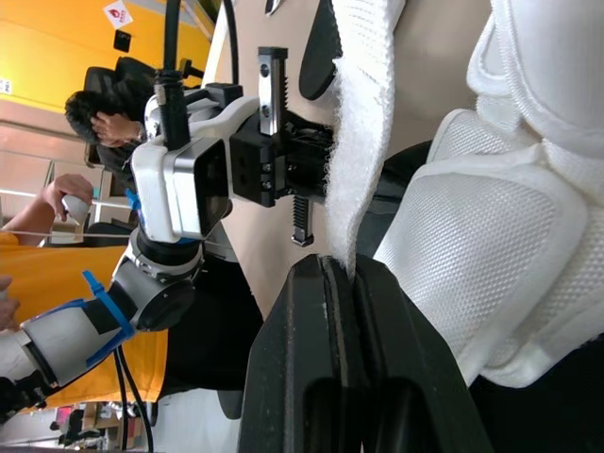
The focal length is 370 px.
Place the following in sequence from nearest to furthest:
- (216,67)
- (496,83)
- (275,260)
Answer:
1. (496,83)
2. (275,260)
3. (216,67)

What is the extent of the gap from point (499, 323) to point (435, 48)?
0.521ft

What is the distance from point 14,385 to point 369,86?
34.2cm

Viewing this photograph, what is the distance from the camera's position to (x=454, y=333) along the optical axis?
4.67 inches

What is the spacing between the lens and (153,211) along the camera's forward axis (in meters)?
0.175

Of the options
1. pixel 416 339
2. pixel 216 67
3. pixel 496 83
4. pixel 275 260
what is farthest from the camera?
pixel 216 67

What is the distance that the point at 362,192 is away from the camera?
7.3 centimetres

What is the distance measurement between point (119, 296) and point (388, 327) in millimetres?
329

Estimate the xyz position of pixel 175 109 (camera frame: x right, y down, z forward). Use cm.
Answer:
(-5.9, -5.6, 17.0)

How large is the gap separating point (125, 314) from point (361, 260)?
311 millimetres

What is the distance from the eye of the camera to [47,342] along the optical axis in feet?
0.974

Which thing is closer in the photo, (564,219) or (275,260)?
(564,219)

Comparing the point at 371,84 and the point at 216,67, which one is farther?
the point at 216,67

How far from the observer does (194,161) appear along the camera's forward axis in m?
0.165

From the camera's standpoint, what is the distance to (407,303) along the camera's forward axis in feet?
0.228

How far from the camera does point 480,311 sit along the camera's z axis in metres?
0.112

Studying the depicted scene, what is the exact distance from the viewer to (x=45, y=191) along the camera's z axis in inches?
33.81

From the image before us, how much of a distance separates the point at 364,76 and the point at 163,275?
11.86 inches

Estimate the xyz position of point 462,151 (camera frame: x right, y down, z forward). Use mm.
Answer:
(63, -31, 145)

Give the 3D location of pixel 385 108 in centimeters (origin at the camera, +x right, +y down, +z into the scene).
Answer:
(1.5, -2.2, 6.6)

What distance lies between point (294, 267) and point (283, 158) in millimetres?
135

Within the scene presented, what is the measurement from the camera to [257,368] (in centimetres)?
6.1

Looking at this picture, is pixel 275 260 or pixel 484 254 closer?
pixel 484 254
